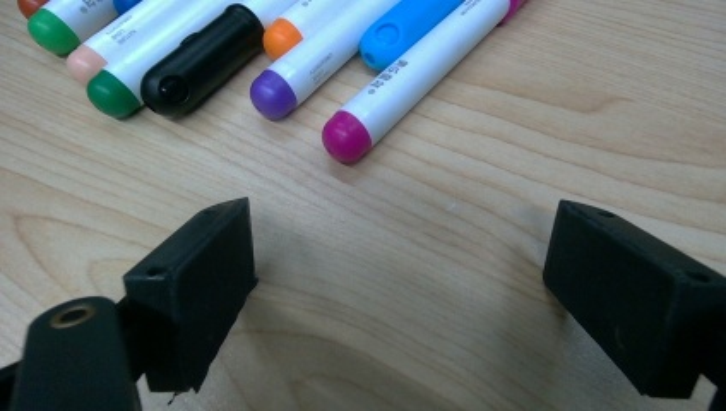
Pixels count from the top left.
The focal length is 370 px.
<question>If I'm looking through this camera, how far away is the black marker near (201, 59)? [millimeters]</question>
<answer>121 millimeters</answer>
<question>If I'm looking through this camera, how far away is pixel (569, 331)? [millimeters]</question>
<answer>95 millimeters</answer>
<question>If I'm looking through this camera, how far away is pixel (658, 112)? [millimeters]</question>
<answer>127 millimeters</answer>
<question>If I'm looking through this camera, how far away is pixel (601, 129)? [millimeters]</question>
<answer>124 millimeters</answer>
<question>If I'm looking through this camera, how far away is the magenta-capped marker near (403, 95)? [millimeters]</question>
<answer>117 millimeters</answer>
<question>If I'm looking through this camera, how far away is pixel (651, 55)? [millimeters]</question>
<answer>140 millimeters</answer>
